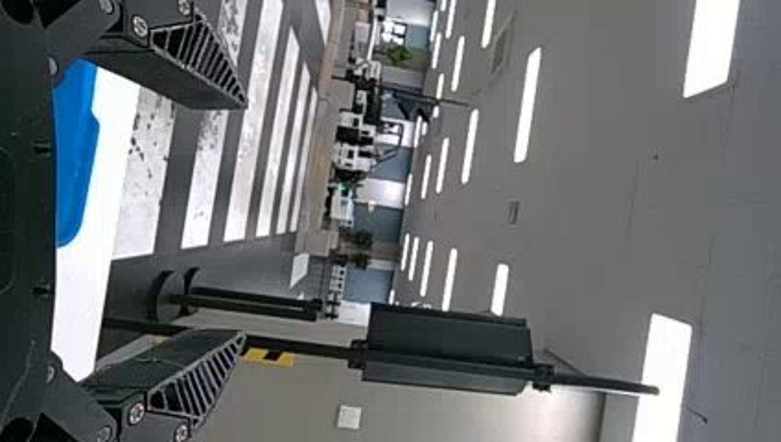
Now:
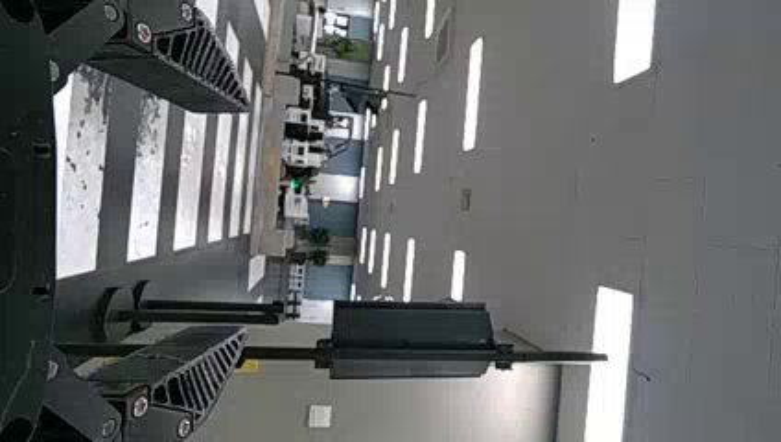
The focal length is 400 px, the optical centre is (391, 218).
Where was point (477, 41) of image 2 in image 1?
[536, 51]
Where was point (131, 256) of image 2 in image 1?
[185, 244]
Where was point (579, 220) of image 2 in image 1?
[634, 241]
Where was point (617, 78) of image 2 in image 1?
[688, 92]
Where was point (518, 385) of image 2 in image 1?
[557, 410]
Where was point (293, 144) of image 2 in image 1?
[344, 147]
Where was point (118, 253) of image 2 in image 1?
[174, 239]
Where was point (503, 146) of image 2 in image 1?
[556, 159]
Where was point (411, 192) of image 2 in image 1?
[458, 202]
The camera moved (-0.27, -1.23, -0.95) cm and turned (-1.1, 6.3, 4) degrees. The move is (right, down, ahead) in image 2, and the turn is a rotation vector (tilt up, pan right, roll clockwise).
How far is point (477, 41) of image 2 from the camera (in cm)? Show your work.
In image 1: (536, 51)
Lens distortion: small
With the camera's turn undone = (536, 51) rotated by (1.1, -6.3, -4) degrees = (477, 39)
Disparity in y = 39 - 41 = -2 px, too small to triangulate
Estimated depth: about 454.0 cm
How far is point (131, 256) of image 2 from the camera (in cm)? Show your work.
In image 1: (185, 244)
Lens distortion: small
With the camera's turn undone = (185, 244) rotated by (1.1, -6.3, -4) degrees = (128, 255)
Disparity in x = 128 - 131 = -3 px, too small to triangulate
Estimated depth: about 232.3 cm
